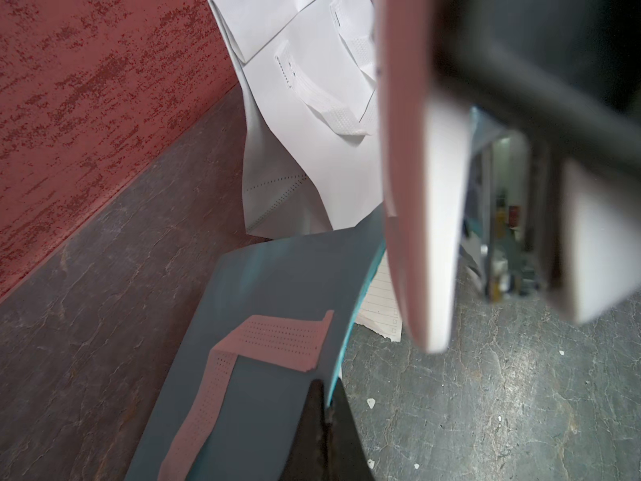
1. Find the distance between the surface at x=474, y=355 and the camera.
Depth: 11.7 inches.
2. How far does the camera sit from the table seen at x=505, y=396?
11.0 inches, roughly.
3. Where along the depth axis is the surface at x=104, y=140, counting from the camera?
Looks like 16.5 inches.
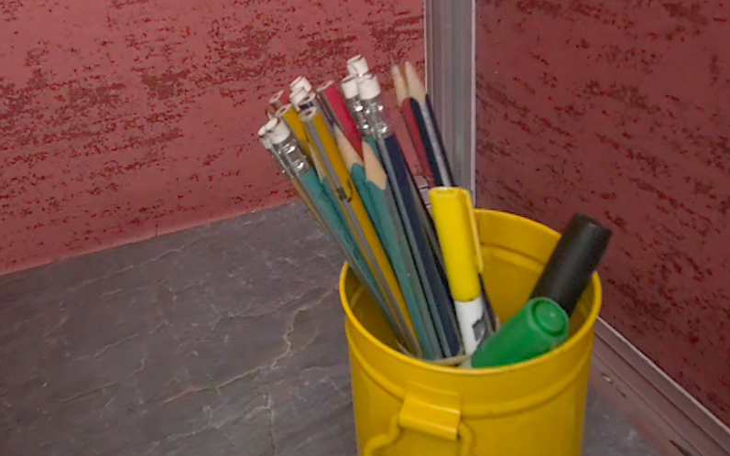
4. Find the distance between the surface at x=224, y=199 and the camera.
Depth: 21.3 inches.
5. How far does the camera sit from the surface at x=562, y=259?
8.9 inches, roughly.
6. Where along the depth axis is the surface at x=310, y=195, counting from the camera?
Looks like 8.5 inches.
